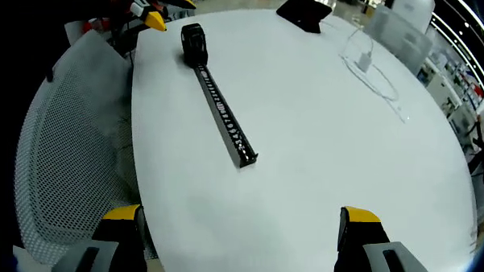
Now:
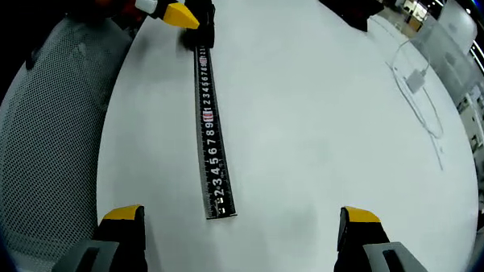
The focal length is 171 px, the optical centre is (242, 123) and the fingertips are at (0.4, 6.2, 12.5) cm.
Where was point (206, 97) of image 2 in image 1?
[219, 104]
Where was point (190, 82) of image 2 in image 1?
[198, 92]
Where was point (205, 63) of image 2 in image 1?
[206, 75]
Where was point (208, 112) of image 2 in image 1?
[225, 115]
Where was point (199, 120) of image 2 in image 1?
[220, 122]
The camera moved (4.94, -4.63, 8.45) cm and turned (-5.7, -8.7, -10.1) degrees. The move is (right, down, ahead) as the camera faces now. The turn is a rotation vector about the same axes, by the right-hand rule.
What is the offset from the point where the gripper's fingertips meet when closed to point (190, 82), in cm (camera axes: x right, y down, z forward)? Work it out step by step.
In image 1: (198, 92)
Lens distortion: small
Corrected for the turn = (198, 92) rotated by (5.7, 8.7, 10.1) degrees = (232, 70)
Disparity in x = 232 - 190 = 42 px
Pixels from centre = 232 - 242 = -10 px
Depth = (focal length · move right - pixels from centre · move ahead) / disparity = (171 · 4.94 - (-10) · 8.45) / 42 = (844.74 - (-84.5)) / 42 = 929.24 / 42 = 22.1 cm
Right of the camera ≈ -7.0 cm
Down from the camera ≈ -5.6 cm
From the fingertips = (right, down, depth) - fingertips = (-7.0, -5.6, 22.1) - (0.4, 6.2, 12.5) = (-7.4, -11.8, 9.6) cm
Would the fingertips close on that exact spot? no
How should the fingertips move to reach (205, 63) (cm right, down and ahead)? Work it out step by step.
In image 1: (206, 75)
Lens distortion: small
Corrected for the turn = (206, 75) rotated by (5.7, 8.7, 10.1) degrees = (242, 54)
Disparity in x = 242 - 205 = 37 px
Pixels from centre = 242 - 242 = 0 px
Depth = (focal length · move right - pixels from centre · move ahead) / disparity = (171 · 4.94 - 0 · 8.45) / 37 = (844.74 - 0) / 37 = 844.74 / 37 = 22.8 cm
Right of the camera ≈ -5.1 cm
Down from the camera ≈ -8.6 cm
From the fingertips = (right, down, depth) - fingertips = (-5.1, -8.6, 22.8) - (0.4, 6.2, 12.5) = (-5.5, -14.8, 10.3) cm
Would the fingertips close on that exact spot? no
